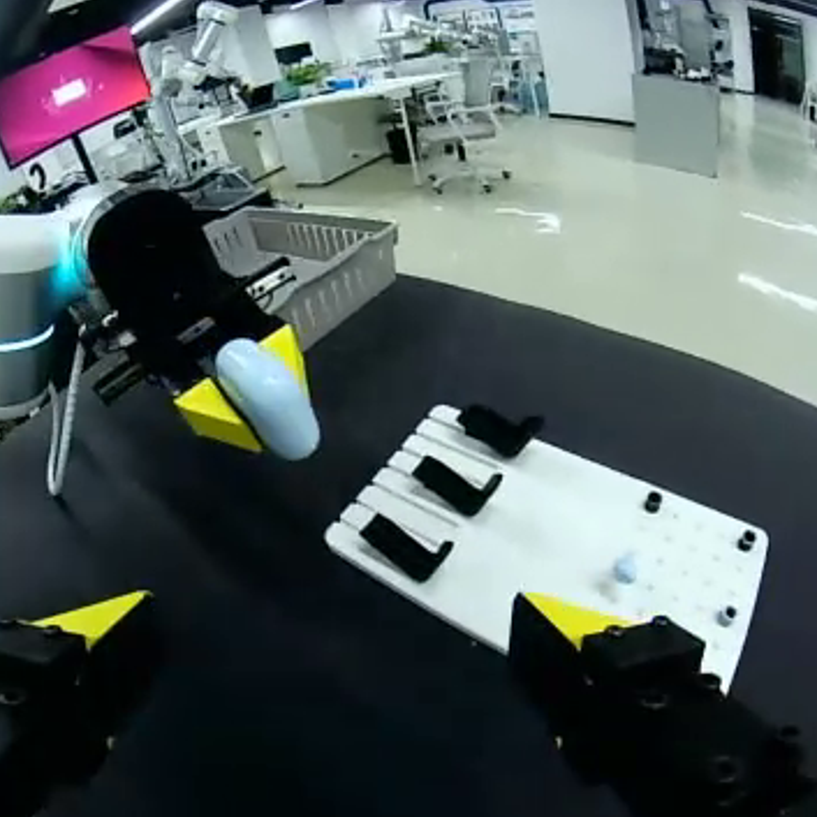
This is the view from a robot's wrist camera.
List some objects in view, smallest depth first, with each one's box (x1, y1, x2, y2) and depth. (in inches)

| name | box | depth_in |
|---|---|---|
| white pegboard | [326, 405, 768, 685] | 12.1 |
| black plastic clip | [359, 514, 454, 583] | 12.4 |
| black plastic clip | [412, 456, 502, 518] | 12.8 |
| black plastic clip | [458, 405, 544, 458] | 13.7 |
| gray plastic crate | [204, 208, 398, 349] | 19.6 |
| white office chair | [417, 95, 511, 192] | 103.8 |
| white desk | [211, 72, 449, 185] | 133.8 |

